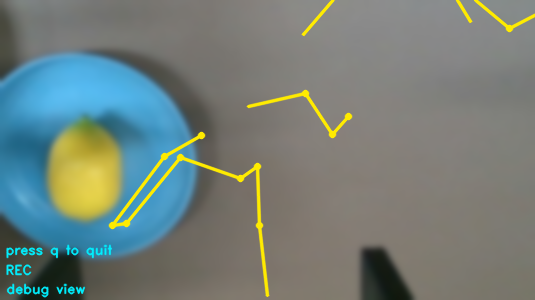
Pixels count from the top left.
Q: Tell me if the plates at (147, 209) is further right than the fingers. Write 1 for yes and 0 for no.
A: 0
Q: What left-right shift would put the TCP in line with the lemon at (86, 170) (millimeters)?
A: left by 121
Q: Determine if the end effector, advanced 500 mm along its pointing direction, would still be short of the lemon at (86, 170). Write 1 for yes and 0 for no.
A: 0
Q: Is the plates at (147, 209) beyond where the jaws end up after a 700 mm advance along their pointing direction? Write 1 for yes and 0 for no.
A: 0
